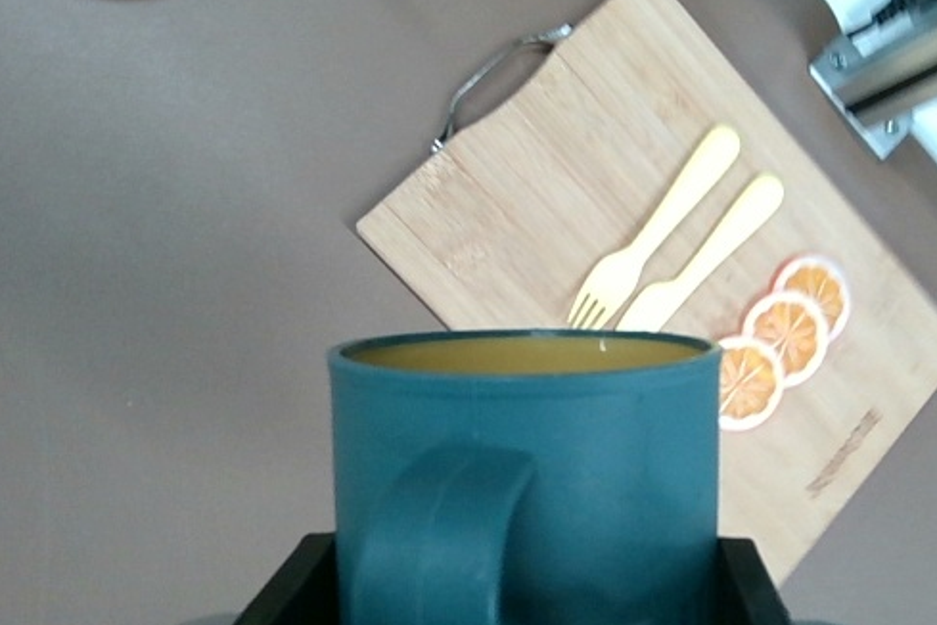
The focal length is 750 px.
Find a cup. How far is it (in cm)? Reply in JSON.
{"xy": [527, 474], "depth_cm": 10.7}
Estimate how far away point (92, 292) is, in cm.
37.5
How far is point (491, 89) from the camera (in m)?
0.434
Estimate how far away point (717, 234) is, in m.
0.447
